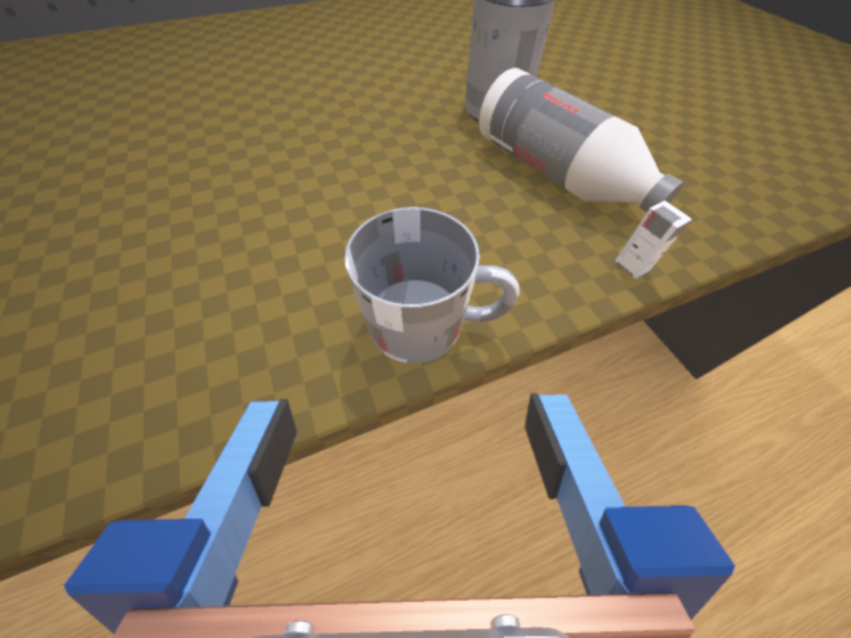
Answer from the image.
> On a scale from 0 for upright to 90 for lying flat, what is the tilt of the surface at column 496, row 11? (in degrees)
0 degrees
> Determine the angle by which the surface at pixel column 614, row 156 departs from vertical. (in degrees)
41 degrees
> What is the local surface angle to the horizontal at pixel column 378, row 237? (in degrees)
88 degrees
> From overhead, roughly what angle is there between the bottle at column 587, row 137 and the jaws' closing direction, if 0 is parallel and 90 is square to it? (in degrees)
53 degrees
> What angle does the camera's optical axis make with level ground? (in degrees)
57 degrees
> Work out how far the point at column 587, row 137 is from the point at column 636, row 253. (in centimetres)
10.2 cm
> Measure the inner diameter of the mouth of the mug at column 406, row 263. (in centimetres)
7.1 cm
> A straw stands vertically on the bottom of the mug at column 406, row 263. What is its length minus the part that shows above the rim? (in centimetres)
6.5 cm
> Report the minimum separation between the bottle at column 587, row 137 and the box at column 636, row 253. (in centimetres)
2.4 cm
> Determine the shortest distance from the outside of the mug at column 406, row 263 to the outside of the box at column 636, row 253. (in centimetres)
11.6 cm
